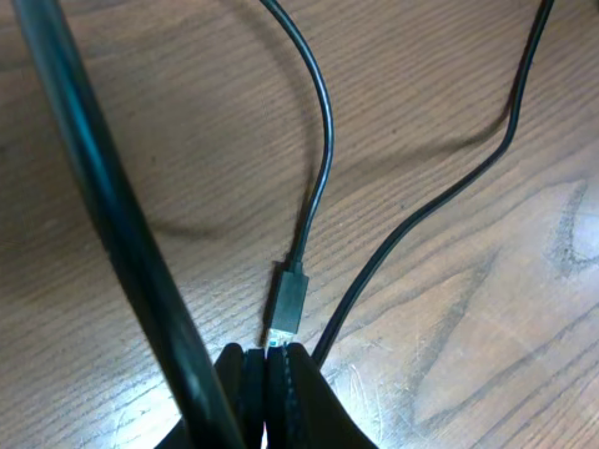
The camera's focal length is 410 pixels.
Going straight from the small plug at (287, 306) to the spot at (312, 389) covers 0.120m.
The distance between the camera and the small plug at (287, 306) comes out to 0.188m.
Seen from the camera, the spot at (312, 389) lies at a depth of 0.069m.
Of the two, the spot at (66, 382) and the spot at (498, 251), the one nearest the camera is the spot at (66, 382).
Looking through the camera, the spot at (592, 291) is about 0.261m away.
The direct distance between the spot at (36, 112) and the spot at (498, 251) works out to 0.244m.
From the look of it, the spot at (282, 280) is 0.189m from the camera.
